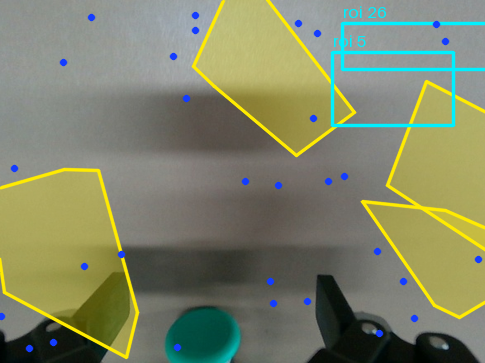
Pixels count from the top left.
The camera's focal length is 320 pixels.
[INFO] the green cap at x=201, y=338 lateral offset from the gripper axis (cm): left by 1.3
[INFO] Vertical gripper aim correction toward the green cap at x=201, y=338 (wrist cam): down
